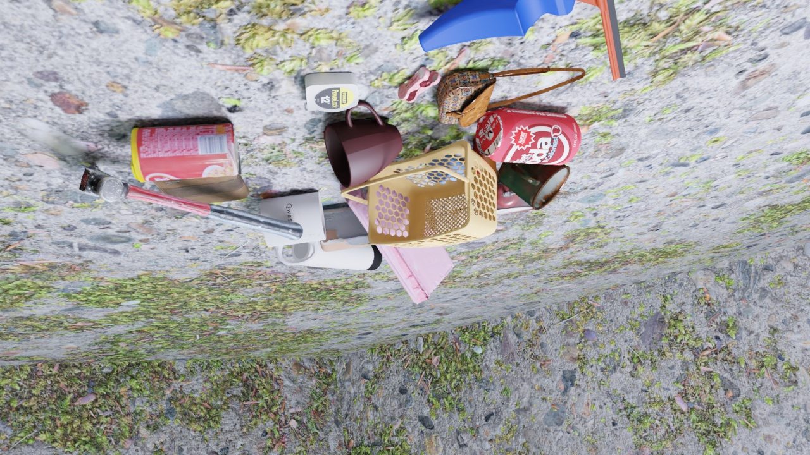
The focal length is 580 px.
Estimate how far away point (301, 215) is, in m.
0.95
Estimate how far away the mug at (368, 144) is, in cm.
77.0
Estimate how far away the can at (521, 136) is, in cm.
82.6
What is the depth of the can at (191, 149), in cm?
72.4
